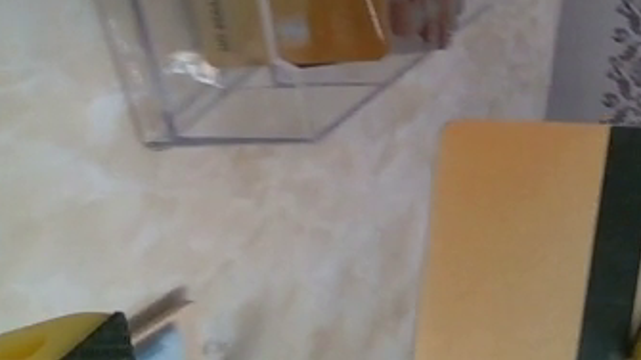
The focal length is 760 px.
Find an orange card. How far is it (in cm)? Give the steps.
Pixel: (525, 322)
Edge pixels: (420, 312), (631, 336)
Size in the image = sqrt((631 - 420)^2 + (336 - 312)^2) = 212 px
Real size ≈ 4.0 cm
Depth = focal length * real size / size in the image = 760 * 4.0 / 212 = 14.3 cm
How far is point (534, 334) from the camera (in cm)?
13.5
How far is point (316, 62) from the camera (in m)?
0.22
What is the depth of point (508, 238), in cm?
13.3
